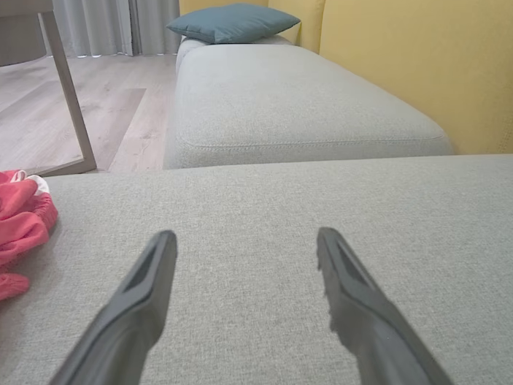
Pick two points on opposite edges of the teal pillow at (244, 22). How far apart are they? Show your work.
True size ~ 66.2 cm
Edge pixels: (167, 26), (299, 20)
Apparent size = sqrt((299 - 167)**2 + (26 - 20)**2) = 132 px
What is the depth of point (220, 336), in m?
0.23
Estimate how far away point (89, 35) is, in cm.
336.8
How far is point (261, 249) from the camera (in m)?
0.30
